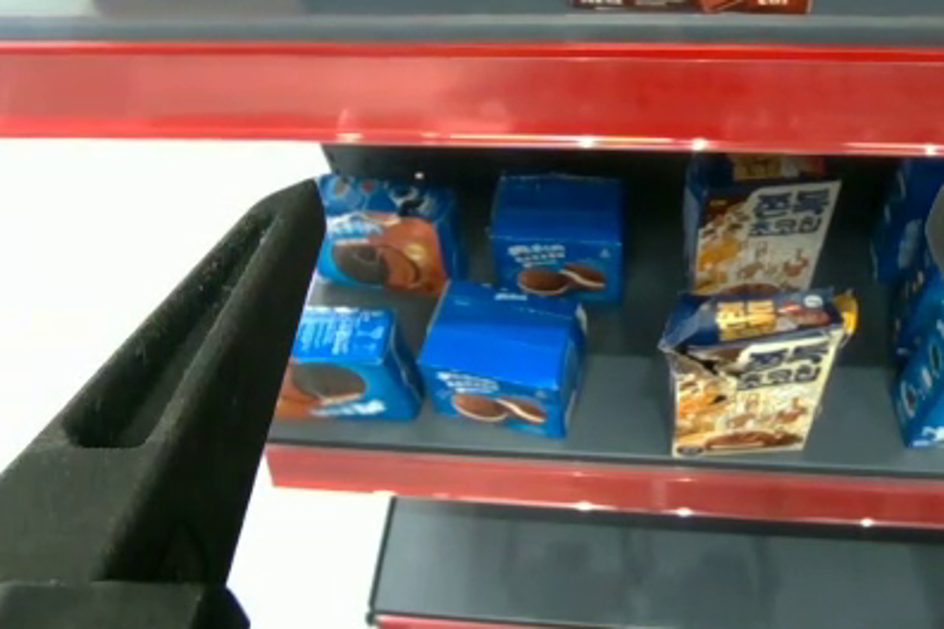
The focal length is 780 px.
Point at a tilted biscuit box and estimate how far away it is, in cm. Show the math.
Pixel: (759, 375)
Edge pixels: (670, 377), (831, 369)
Size in pixels = √((831 − 670)² + (377 − 369)²) = 161 px
Real size ≈ 10.8 cm
Distance from the camera = focal length × real size / size in pixels = 780 × 10.8 / 161 = 52.3 cm
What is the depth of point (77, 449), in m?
0.08
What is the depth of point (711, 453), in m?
0.58
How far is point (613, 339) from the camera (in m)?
0.64
